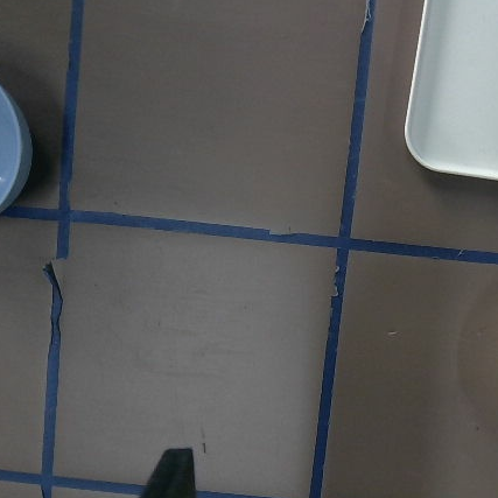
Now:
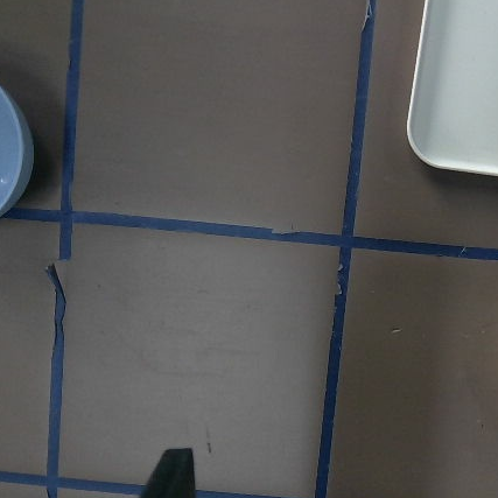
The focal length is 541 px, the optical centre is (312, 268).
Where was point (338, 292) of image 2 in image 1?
[335, 293]
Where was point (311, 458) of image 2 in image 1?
[306, 460]
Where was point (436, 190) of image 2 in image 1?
[434, 193]
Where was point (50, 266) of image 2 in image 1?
[48, 265]
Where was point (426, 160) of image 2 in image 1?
[423, 163]
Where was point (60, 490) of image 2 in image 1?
[55, 489]
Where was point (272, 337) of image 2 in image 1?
[268, 338]
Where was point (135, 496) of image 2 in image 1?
[134, 496]
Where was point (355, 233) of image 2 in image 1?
[352, 235]
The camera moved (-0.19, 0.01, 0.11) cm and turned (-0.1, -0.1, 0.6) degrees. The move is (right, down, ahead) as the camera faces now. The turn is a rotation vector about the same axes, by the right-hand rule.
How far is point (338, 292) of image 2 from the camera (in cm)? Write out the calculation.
In image 1: (335, 293)
Lens distortion: small
Corrected for the turn = (335, 293) rotated by (0.1, 0.1, -0.6) degrees = (336, 292)
Shift in x = 336 - 338 = -2 px, too small to triangulate
Depth by eye ~ 46.9 cm
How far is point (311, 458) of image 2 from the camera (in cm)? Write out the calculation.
In image 1: (306, 460)
Lens distortion: small
Corrected for the turn = (306, 460) rotated by (0.1, 0.1, -0.6) degrees = (309, 459)
Shift in x = 309 - 311 = -2 px, too small to triangulate
Depth by eye ~ 48.2 cm
